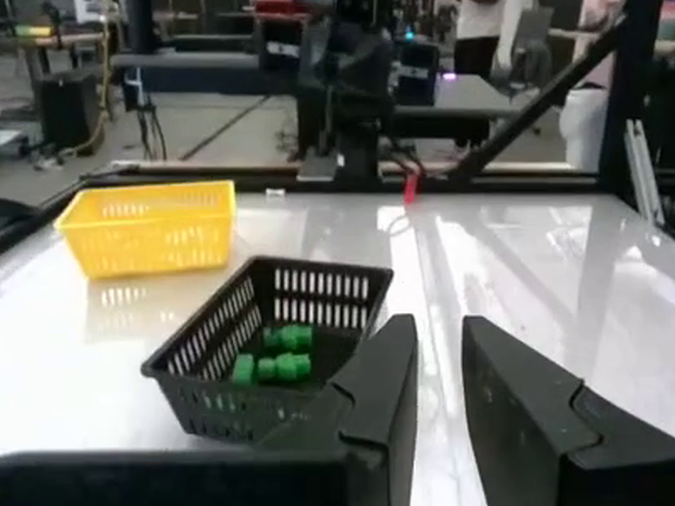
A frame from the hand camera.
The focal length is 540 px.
Q: Report the point-to-point distance between the point at x=290, y=67 and the point at x=638, y=270. (in cm) Tell me briefly.
A: About 41.7 cm apart.
Q: Report the point-to-point distance between the point at x=473, y=81 and the point at x=600, y=347. (in cm) Tell me briefly.
A: About 112.7 cm apart.
Q: Report the point-to-point distance between the point at x=324, y=416 and the point at x=464, y=195. (in cm) Tell me briefly.
A: About 69.9 cm apart.
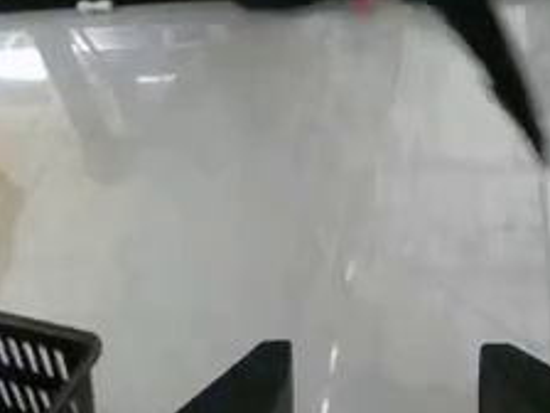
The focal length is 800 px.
Q: Report the point-to-point distance between the point at x=421, y=20 and the point at x=357, y=207. (in cm) Tell me briefly.
A: About 18.2 cm apart.
Q: Report the point-to-point distance between the point at x=192, y=227 and the point at x=322, y=254. (in cm) Tell me briefly.
A: About 7.0 cm apart.
Q: Report the point-to-point distance between the point at x=435, y=401 and the point at x=121, y=239. (in cm) Tell me briefly.
A: About 18.0 cm apart.
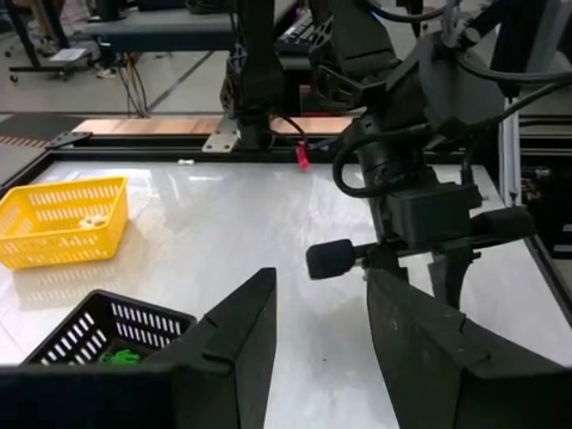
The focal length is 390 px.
Q: Report the point-to-point distance between the point at x=516, y=327 and the point at x=123, y=188. (in cm) Tell me briefly.
A: About 46.6 cm apart.
Q: Report the point-to-point distance between the point at x=436, y=252 and the point at x=148, y=291. (in cm) Tell me briefly.
A: About 30.1 cm apart.
Q: Report the point-to-point distance between the point at x=330, y=285 and the point at x=534, y=193. (in cm) Tell me briefly.
A: About 41.4 cm apart.
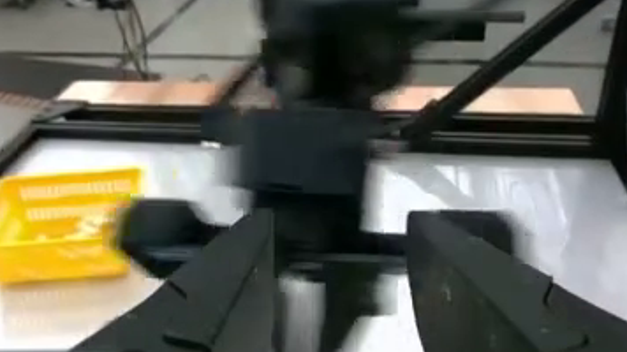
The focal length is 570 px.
Q: Report the point-to-point distance between the point at x=50, y=307 and the point at x=622, y=53. (in cm) Tell me briefly.
A: About 61.7 cm apart.
Q: Report the point-to-point distance between the point at x=604, y=81 and the point at x=573, y=132. (in cm) Tell me briefly.
A: About 8.3 cm apart.
Q: Report the point-to-point distance between the point at x=20, y=0 and the point at x=219, y=57. (in cm) Tell me briefly.
A: About 209.9 cm apart.
